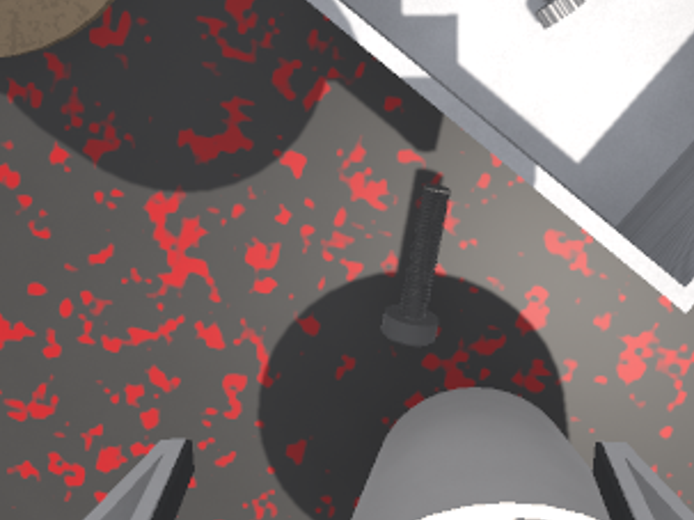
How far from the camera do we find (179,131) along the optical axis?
20.7 centimetres

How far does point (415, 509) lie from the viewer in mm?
153

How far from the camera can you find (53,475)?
0.787 ft

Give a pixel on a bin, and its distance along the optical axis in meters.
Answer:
(665, 30), 0.185 meters

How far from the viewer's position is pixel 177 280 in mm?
219

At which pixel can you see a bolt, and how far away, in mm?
[413,308], 204 mm

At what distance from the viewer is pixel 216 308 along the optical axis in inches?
8.68

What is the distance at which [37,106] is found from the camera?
0.21 m

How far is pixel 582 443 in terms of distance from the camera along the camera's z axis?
223 mm

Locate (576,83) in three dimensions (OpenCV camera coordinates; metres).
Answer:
(0.060, -0.047, 0.191)

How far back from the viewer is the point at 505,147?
0.478ft
